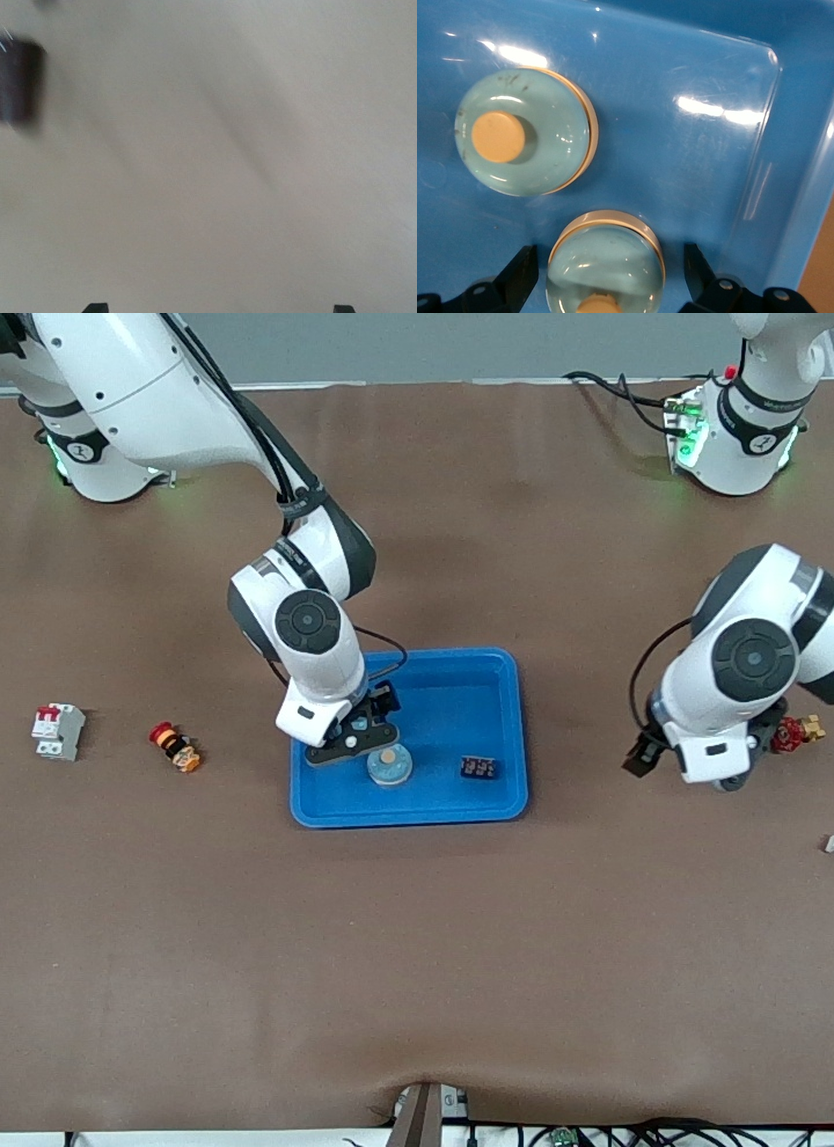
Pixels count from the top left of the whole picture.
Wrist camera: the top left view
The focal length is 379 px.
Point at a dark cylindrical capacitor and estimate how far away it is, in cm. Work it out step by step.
Pixel: (14, 77)
Opposite edges: (8, 124), (16, 35)
Apparent size = √((16 - 8)² + (124 - 35)²) = 89 px
Real size ≈ 6.3 cm
Depth = focal length × real size / apparent size = 379 × 6.3 / 89 = 26.8 cm
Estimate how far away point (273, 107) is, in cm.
25.5
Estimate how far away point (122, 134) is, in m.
0.280
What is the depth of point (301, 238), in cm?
27.2
